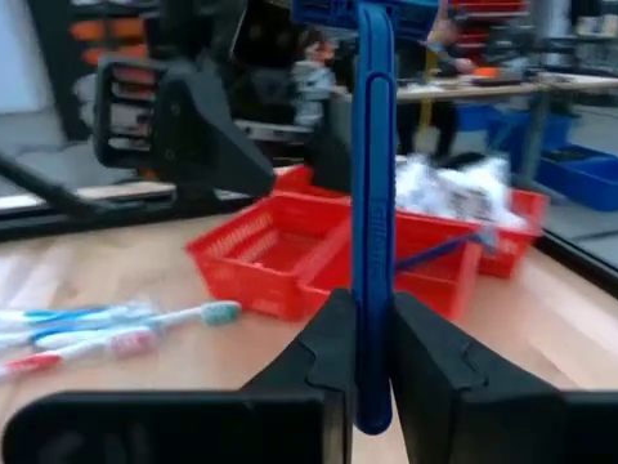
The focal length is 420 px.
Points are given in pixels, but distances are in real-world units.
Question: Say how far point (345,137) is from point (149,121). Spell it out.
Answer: One hundred ten millimetres

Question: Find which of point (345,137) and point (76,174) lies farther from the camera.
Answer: Point (76,174)

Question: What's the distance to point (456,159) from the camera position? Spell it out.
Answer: Six hundred twenty-six millimetres

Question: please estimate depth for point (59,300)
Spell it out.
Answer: Three hundred ninety-nine millimetres

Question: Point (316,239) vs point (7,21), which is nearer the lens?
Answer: Point (316,239)

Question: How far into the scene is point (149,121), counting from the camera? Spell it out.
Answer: Two hundred twenty-five millimetres

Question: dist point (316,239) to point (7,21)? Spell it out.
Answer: Five thousand sixty-four millimetres

